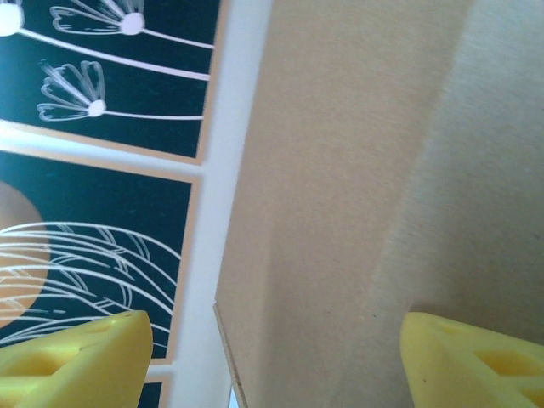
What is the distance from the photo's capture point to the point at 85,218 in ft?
1.71

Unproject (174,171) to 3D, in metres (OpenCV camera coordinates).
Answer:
(-0.162, -0.059, 0.570)

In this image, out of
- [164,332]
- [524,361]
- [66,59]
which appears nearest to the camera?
[524,361]

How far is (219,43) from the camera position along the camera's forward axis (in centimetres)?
59.2

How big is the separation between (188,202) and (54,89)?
26.0 centimetres

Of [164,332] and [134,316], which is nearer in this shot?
[134,316]

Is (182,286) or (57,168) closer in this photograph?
(57,168)

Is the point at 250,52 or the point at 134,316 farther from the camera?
the point at 250,52

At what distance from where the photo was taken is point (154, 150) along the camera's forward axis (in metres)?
0.56

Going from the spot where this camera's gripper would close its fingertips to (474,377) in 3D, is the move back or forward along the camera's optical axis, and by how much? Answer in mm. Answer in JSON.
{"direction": "back", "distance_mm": 31}

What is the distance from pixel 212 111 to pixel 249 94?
0.08 metres

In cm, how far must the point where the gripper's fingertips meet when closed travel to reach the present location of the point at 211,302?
53.9

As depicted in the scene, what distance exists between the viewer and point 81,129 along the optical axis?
0.51 metres

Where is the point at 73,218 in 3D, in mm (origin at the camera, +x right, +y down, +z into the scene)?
(-303, 20, 514)

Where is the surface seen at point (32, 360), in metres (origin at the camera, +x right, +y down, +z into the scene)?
(-0.049, 0.032, 0.069)

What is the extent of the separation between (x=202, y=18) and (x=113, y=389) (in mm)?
629

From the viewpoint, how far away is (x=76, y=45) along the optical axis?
1.658 ft

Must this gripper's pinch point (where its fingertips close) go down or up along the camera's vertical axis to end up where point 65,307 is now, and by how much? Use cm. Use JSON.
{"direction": "down", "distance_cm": 12.2}

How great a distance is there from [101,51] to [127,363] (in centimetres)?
56.8

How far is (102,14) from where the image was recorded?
518 mm

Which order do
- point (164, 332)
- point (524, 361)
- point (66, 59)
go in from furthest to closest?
point (164, 332) > point (66, 59) > point (524, 361)

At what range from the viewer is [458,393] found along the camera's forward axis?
0.07 metres

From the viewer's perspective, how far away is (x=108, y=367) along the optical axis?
0.236 feet

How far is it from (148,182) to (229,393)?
41.4 centimetres

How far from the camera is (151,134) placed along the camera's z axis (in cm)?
55.4

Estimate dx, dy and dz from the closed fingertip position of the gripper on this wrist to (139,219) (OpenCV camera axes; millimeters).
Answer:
(-216, -11, 458)
